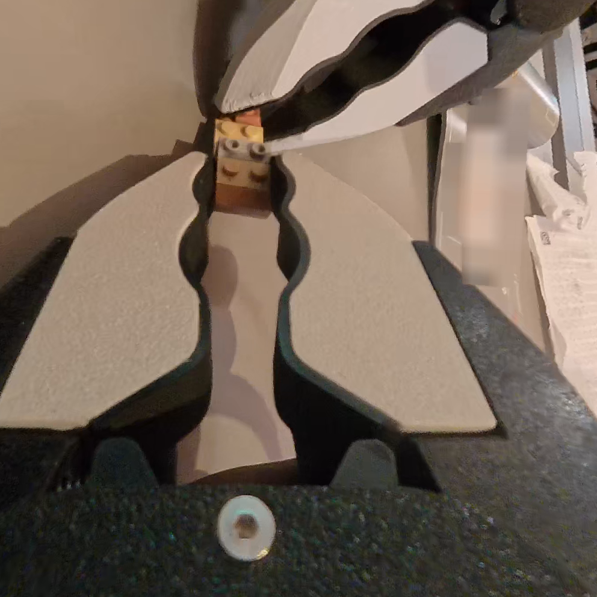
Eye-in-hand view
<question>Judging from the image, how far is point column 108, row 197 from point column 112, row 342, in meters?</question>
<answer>0.071 m</answer>
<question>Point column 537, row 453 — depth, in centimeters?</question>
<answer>7.0 cm</answer>
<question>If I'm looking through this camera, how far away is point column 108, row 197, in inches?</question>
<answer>5.1 in</answer>
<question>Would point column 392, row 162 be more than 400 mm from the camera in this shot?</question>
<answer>no</answer>
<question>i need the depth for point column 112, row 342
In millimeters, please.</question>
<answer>74 mm</answer>
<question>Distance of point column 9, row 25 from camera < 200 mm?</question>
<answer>yes</answer>
